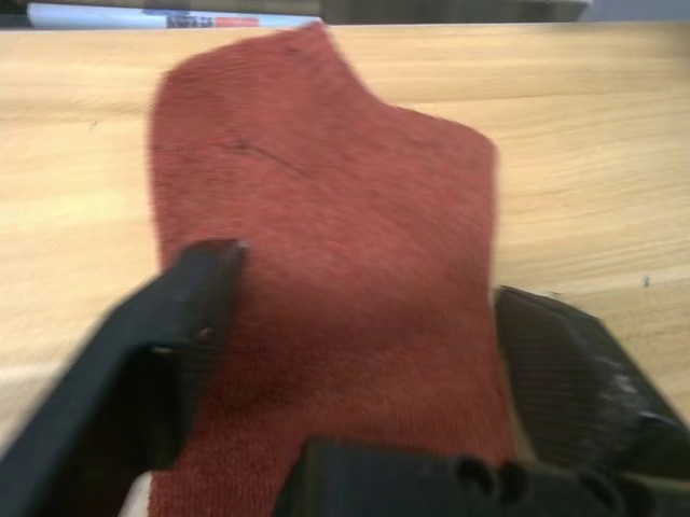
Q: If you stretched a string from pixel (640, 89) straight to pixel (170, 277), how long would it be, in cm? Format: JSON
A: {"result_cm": 18.4}
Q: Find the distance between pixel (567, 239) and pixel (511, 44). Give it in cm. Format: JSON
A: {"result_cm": 8.8}
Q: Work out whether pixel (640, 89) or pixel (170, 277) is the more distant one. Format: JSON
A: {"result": "pixel (640, 89)"}
